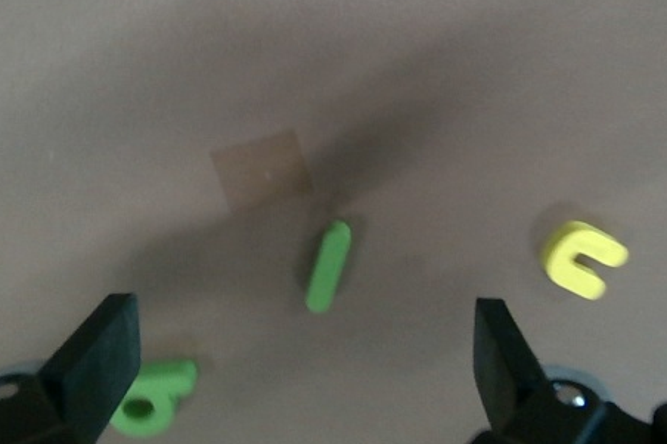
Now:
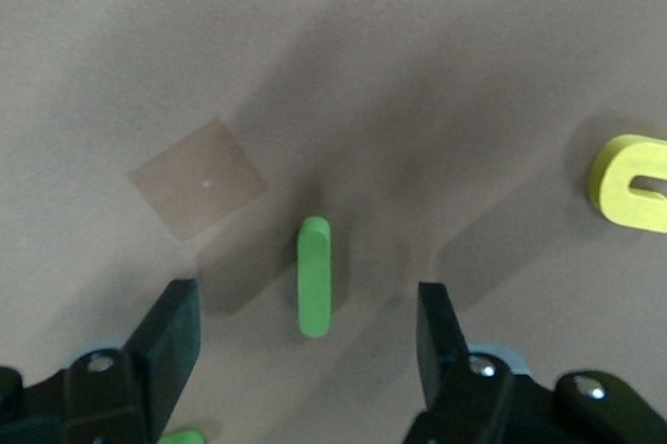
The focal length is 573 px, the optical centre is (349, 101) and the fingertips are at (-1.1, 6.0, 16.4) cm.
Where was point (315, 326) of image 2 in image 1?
[318, 304]
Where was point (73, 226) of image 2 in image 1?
[152, 180]
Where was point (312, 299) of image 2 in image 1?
[322, 283]
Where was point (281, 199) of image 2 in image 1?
[319, 201]
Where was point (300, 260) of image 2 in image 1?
[321, 253]
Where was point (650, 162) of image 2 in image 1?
[591, 246]
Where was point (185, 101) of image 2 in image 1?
[273, 109]
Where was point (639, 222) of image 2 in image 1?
[572, 286]
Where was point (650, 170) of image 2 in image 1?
[589, 251]
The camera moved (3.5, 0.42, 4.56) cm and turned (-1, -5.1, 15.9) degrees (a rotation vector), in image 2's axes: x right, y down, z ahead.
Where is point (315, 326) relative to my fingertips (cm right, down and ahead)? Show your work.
Match in image 1: (318, 304)
Lens distortion: small
Corrected for the turn = (318, 304) rotated by (1, 5.1, -15.9) degrees = (424, 287)
Disparity in x = 424 − 315 = 109 px
Pixels from centre = 424 − 349 = 75 px
Depth = (focal length × move right − pixels from centre × move ahead) ÷ disparity = (573 × 3.5 − 75 × 4.56) ÷ 109 = (2005.5 − 342) ÷ 109 = 1663.5 ÷ 109 = 15.3 cm
Right of the camera = (x − centre x) × depth ÷ focal length = (315 − 349) × 15.3 ÷ 573 = -0.9 cm
Down from the camera = (y − centre y) × depth ÷ focal length = (326 − 101) × 15.3 ÷ 573 = 6.0 cm
Offset = (right, down, depth) − fingertips = (-0.9, 6.0, 15.3) − (-1.1, 6.0, 16.4) = (0.2, 0.0, -1.1) cm
Would the fingertips close on that exact spot? yes
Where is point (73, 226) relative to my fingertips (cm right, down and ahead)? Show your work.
Match in image 1: (152, 180)
Lens distortion: small
Corrected for the turn = (152, 180) rotated by (1, 5.1, -15.9) degrees = (234, 211)
Disparity in x = 234 − 73 = 161 px
Pixels from centre = 234 − 349 = -115 px
Depth = (focal length × move right − pixels from centre × move ahead) ÷ disparity = (573 × 3.5 − (-115) × 4.56) ÷ 161 = (2005.5 − (-524.4)) ÷ 161 = 2529.9 ÷ 161 = 15.7 cm
Right of the camera = (x − centre x) × depth ÷ focal length = (73 − 349) × 15.7 ÷ 573 = -7.6 cm
Down from the camera = (y − centre y) × depth ÷ focal length = (226 − 101) × 15.7 ÷ 573 = 3.4 cm
Offset = (right, down, depth) − fingertips = (-7.6, 3.4, 15.7) − (-1.1, 6.0, 16.4) = (-6.5, -2.6, -0.7) cm
Would the fingertips close on that exact spot? no
